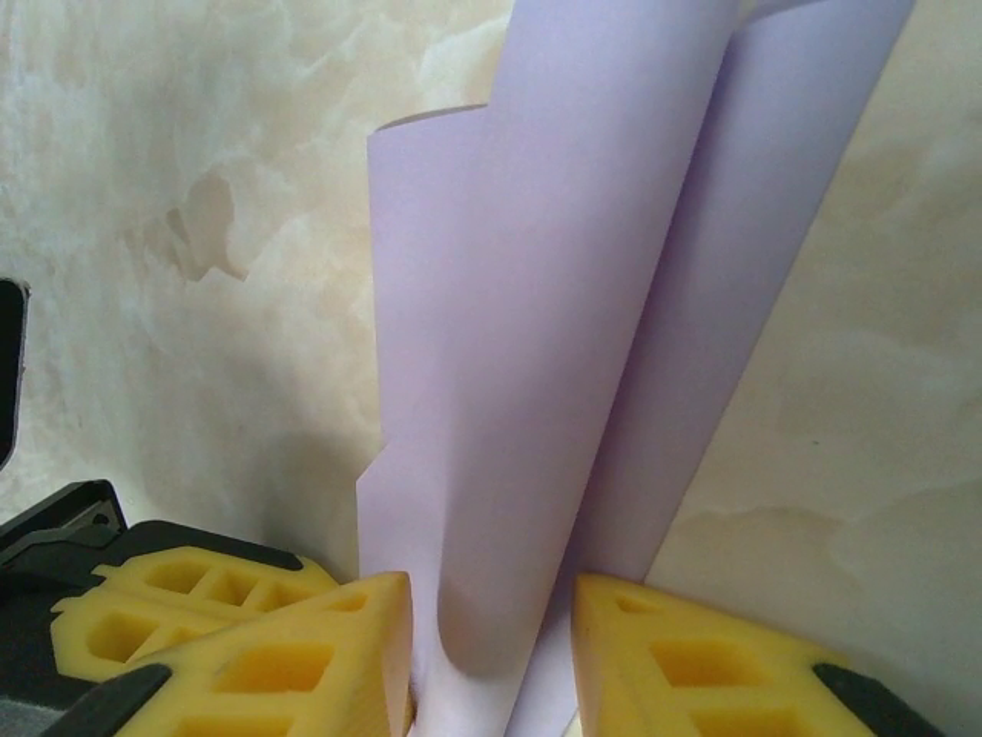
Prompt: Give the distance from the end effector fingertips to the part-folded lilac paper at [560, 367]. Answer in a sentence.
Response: The part-folded lilac paper at [560, 367] lies roughly 4.2cm from the fingertips.

